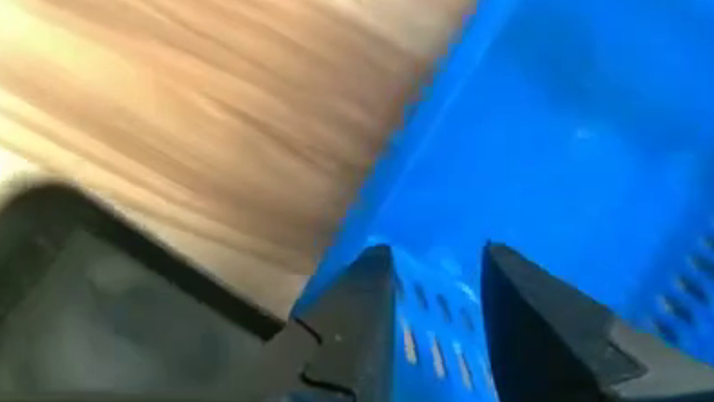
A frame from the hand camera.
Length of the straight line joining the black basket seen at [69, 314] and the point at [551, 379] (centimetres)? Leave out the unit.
11.6
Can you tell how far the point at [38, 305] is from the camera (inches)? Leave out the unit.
5.6
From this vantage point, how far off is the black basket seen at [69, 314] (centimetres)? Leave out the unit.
14.4
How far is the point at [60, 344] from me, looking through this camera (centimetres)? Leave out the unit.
14.5
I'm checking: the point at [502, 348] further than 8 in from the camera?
no
